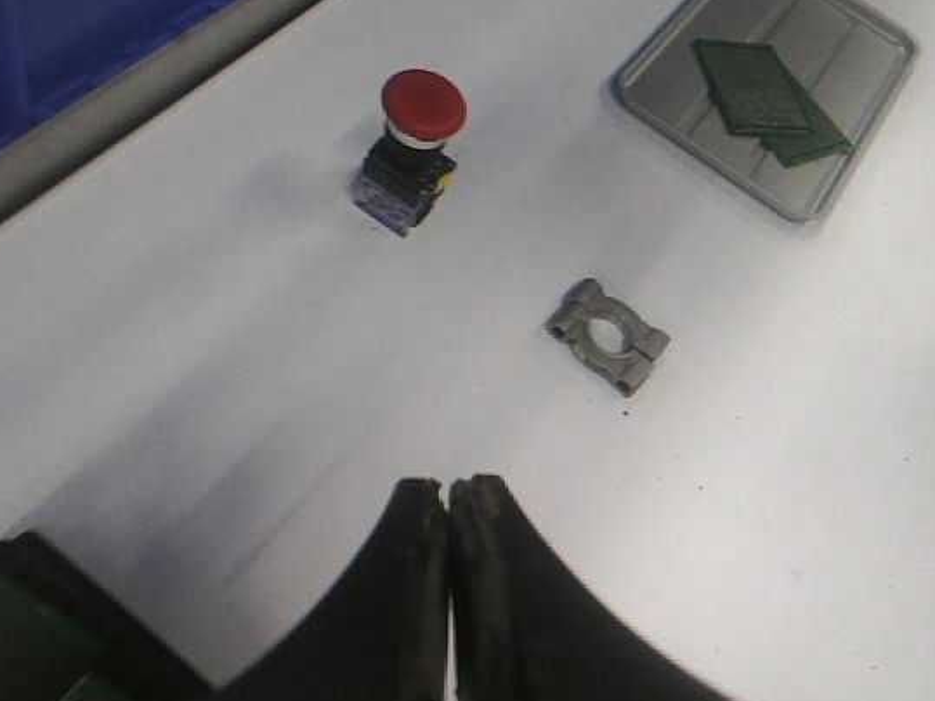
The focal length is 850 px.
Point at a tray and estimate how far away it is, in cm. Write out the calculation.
Location: (850, 58)
Opposite edges: (676, 10), (869, 140)
Apparent size = √((869 - 676)² + (140 - 10)²) = 233 px
Actual size ≈ 15.1 cm
Distance from the camera = focal length · actual size / apparent size = 850 · 15.1 / 233 = 55.1 cm
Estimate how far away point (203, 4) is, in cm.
42.8
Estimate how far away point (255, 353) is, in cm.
38.3
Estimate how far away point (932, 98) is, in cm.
59.8
